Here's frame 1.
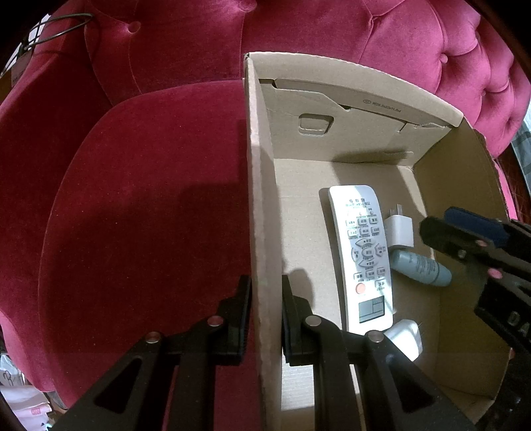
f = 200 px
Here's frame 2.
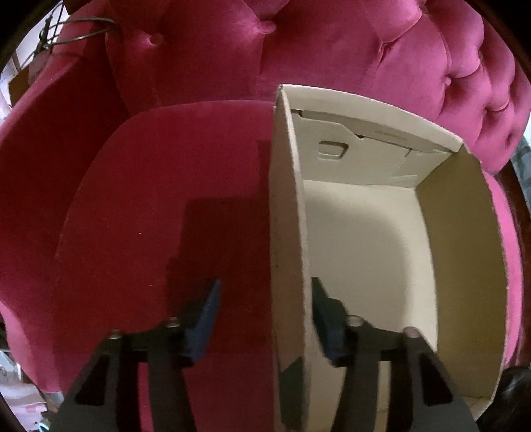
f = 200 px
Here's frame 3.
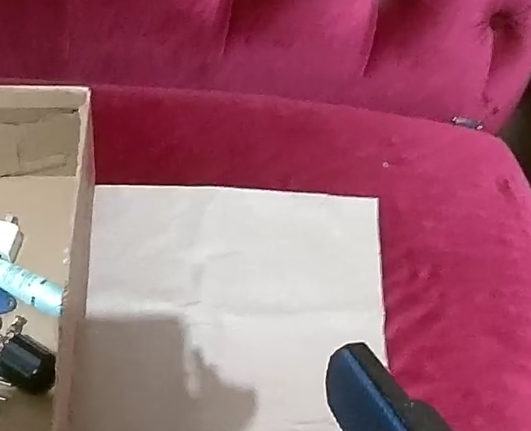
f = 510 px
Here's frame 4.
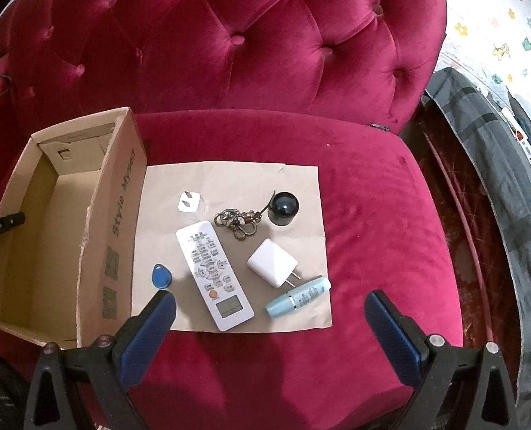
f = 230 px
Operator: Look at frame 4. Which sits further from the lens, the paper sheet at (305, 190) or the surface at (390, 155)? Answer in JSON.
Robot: {"answer": "surface at (390, 155)"}
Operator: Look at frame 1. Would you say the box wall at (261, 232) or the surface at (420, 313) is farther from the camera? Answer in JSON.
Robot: {"answer": "surface at (420, 313)"}
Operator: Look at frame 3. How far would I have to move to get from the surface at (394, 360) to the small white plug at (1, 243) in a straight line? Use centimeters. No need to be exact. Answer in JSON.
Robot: {"answer_cm": 37}
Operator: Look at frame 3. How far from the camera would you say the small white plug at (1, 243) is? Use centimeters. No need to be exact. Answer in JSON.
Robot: {"answer_cm": 39}
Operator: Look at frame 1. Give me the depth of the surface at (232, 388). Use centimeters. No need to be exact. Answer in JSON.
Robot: {"answer_cm": 13}
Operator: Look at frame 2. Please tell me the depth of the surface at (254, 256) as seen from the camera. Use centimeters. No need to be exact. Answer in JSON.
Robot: {"answer_cm": 19}
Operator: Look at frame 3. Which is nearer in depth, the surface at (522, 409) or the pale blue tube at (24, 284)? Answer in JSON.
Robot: {"answer": "pale blue tube at (24, 284)"}
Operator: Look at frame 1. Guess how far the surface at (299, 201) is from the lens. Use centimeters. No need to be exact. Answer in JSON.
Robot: {"answer_cm": 19}
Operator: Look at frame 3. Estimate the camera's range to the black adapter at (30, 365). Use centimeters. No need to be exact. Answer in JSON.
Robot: {"answer_cm": 33}
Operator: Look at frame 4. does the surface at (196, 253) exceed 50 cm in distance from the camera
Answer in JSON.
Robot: {"answer": false}
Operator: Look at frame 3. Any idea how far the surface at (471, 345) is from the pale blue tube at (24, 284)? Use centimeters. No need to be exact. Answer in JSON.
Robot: {"answer_cm": 42}
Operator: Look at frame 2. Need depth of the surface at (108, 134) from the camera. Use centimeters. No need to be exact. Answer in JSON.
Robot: {"answer_cm": 26}
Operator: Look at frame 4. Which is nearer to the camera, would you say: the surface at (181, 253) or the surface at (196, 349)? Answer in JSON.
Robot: {"answer": "surface at (196, 349)"}
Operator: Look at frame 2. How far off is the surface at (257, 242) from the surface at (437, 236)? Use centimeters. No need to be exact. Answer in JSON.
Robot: {"answer_cm": 23}
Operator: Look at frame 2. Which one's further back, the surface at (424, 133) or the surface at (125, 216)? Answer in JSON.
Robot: {"answer": "surface at (125, 216)"}
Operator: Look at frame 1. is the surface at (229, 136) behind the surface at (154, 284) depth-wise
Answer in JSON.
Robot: {"answer": true}
